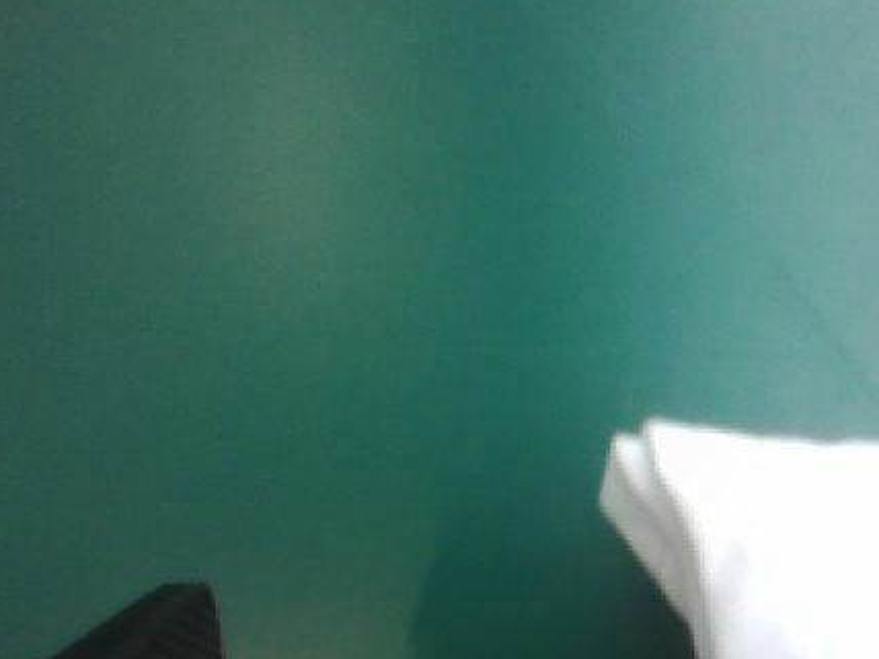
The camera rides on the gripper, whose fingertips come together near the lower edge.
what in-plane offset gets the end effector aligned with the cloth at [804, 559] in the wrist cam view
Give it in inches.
1.0 to the right, 0.4 up
